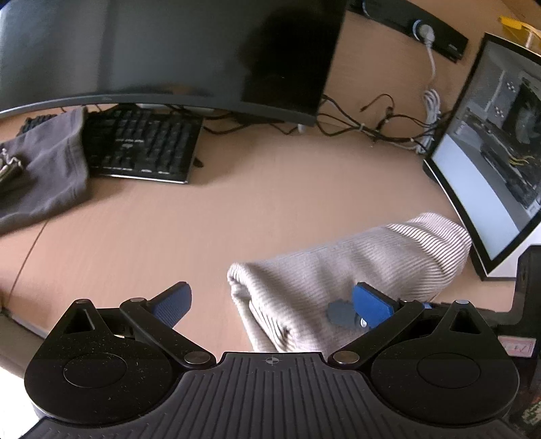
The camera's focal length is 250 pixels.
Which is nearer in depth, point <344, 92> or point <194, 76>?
point <194, 76>
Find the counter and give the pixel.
<202, 236>
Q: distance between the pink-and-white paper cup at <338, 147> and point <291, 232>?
not found
